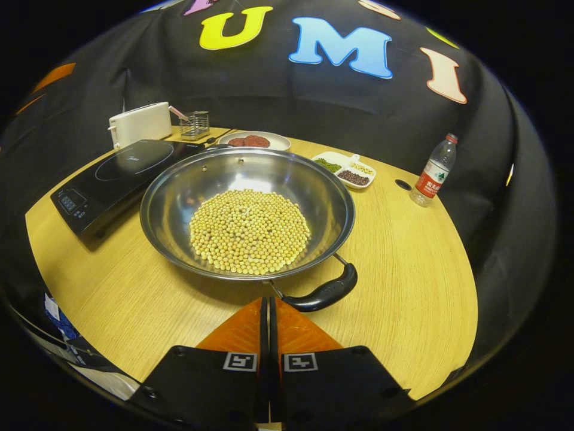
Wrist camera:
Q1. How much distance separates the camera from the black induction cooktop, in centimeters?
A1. 24.9 centimeters

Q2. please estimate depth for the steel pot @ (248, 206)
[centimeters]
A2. 29.1 centimeters

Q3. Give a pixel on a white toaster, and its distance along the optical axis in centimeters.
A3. (140, 124), 40.6 centimeters

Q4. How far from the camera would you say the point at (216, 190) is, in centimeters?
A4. 30.4 centimeters

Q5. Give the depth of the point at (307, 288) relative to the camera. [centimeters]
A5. 21.3 centimeters

